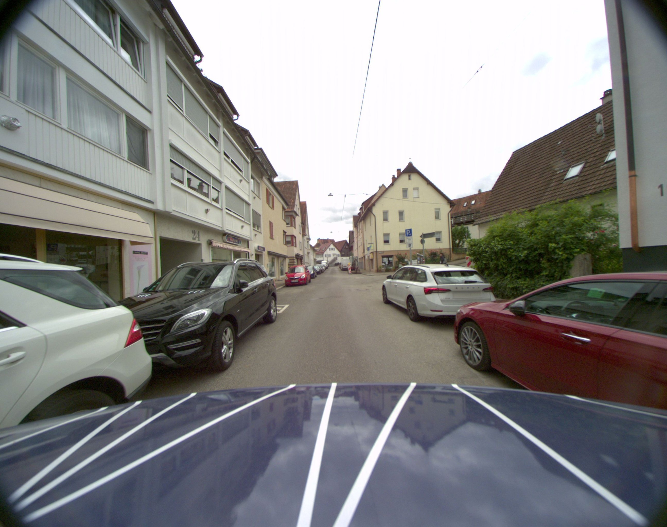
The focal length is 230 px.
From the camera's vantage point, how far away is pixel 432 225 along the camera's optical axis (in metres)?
31.2

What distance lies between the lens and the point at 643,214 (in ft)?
13.4

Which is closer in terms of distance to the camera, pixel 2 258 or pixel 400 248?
pixel 2 258

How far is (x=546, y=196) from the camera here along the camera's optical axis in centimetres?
1516

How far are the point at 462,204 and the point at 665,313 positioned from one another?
55169 mm

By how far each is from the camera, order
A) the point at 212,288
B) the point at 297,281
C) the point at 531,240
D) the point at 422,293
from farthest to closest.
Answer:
the point at 297,281, the point at 531,240, the point at 212,288, the point at 422,293

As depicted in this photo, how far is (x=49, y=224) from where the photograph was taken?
4.05 meters

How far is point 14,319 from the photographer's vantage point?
153cm

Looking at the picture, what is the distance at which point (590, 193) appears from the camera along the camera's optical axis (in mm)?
12384

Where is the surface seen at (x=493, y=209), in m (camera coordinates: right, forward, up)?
(13.19, 19.40, 4.67)

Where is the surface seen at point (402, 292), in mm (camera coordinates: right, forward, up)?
(1899, 6572, -751)

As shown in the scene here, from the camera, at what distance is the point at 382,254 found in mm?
31134

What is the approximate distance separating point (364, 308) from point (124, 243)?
7.18 metres

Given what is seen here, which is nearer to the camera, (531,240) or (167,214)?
(531,240)

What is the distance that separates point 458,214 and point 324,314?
47.4 metres

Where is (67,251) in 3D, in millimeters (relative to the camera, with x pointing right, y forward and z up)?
(-8028, 7039, 433)

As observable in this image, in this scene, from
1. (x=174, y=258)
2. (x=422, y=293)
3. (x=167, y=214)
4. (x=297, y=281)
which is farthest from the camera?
(x=297, y=281)

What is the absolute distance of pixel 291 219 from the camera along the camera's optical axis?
3468cm

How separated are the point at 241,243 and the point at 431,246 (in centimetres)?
2498

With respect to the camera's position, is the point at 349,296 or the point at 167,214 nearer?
the point at 167,214

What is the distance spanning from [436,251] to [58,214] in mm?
32612

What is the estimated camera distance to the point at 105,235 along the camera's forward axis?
16.5 feet

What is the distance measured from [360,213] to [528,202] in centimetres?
3962
